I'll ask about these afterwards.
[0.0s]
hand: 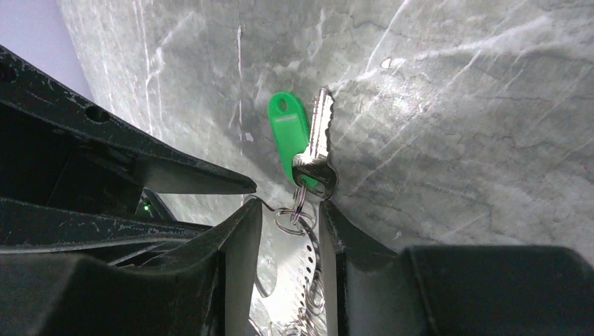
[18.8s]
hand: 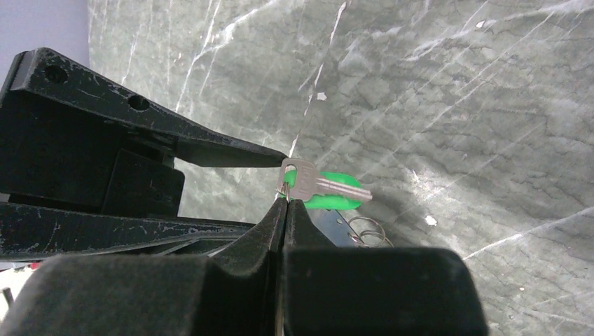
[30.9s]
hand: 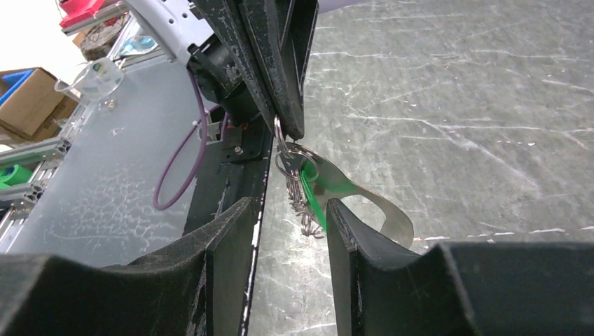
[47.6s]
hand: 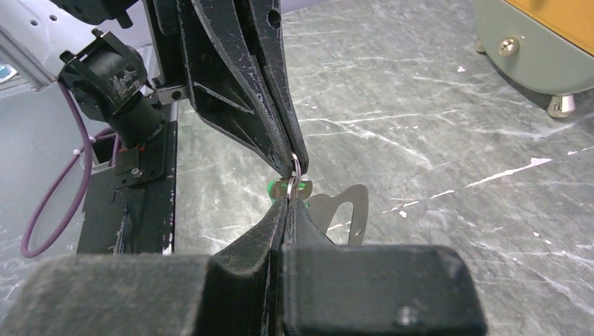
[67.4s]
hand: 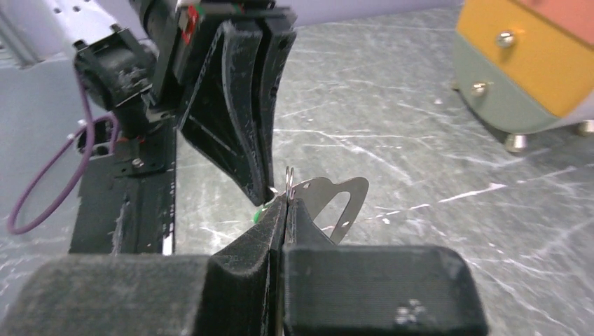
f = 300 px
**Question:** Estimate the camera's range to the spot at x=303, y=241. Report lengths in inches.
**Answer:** That's 3.5 inches.

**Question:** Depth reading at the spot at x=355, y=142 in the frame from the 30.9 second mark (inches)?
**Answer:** It's 16.5 inches away.

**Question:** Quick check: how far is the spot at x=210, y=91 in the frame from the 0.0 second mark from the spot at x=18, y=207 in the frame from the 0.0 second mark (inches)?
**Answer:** Roughly 4.6 inches in a straight line.

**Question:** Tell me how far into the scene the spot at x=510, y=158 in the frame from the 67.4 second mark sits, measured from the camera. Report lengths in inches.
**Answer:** Roughly 17.0 inches.

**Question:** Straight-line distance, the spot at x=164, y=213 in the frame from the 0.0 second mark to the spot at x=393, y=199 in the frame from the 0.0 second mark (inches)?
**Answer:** Roughly 17.0 inches.

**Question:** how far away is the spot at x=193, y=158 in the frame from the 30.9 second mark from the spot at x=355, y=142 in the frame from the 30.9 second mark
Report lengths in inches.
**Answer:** Just about 10.6 inches.

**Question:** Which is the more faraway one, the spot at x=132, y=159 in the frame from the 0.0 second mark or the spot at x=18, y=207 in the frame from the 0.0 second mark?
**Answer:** The spot at x=132, y=159 in the frame from the 0.0 second mark is the farther one.

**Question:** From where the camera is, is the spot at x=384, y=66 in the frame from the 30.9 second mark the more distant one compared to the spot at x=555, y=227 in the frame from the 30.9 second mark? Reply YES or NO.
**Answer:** YES

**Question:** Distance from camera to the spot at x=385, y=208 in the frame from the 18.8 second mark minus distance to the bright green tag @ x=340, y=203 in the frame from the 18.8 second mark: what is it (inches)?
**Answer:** Roughly 1.3 inches farther from the camera.

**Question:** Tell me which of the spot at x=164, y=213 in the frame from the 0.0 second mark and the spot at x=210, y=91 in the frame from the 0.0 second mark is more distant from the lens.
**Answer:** The spot at x=164, y=213 in the frame from the 0.0 second mark, it's more distant.

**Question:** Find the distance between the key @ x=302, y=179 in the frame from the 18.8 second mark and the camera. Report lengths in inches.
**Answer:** It's 6.5 inches away.

